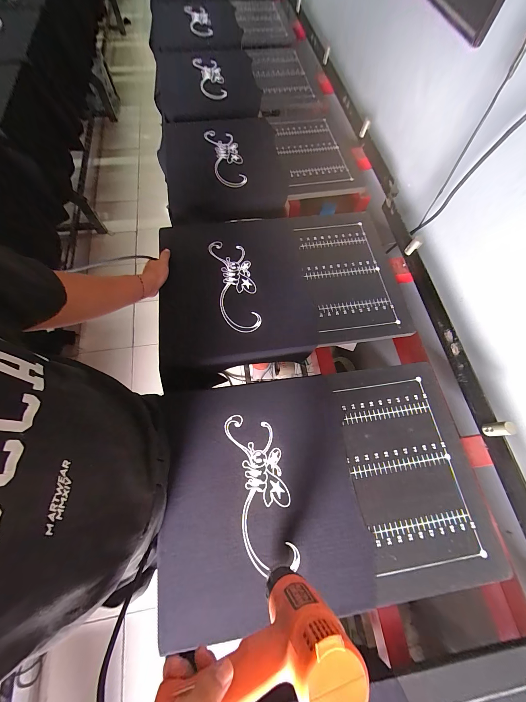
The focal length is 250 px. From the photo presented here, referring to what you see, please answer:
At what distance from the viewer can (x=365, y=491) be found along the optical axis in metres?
0.471

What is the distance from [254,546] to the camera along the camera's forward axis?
1.424 feet

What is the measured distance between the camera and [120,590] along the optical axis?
39.2 centimetres

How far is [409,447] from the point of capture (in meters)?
0.504

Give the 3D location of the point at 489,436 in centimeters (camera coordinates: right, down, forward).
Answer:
(45.4, 17.1, 50.3)

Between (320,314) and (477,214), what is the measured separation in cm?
41.8

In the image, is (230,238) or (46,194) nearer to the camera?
(230,238)

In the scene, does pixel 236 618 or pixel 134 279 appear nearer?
pixel 236 618

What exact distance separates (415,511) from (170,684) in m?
0.431

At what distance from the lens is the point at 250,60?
3.881 ft

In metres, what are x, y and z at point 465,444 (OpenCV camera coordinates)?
(0.432, 0.199, 0.535)

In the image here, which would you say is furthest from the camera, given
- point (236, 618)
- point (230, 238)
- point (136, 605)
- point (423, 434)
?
point (136, 605)

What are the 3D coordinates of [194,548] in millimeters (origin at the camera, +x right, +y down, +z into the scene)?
(-119, 341, 435)

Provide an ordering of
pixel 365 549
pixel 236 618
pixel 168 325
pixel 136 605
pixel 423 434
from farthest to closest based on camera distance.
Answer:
pixel 136 605 → pixel 168 325 → pixel 423 434 → pixel 365 549 → pixel 236 618

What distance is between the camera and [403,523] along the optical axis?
17.96 inches

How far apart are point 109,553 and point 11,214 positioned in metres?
1.512

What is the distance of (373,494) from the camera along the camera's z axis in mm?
469

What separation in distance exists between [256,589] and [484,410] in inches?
21.70

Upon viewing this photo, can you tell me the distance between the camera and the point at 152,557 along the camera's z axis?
1.416 ft

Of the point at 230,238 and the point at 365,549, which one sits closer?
the point at 365,549

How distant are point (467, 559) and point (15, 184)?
187.4cm

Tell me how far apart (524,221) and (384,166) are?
1.783ft

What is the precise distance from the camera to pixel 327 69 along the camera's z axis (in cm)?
107.7
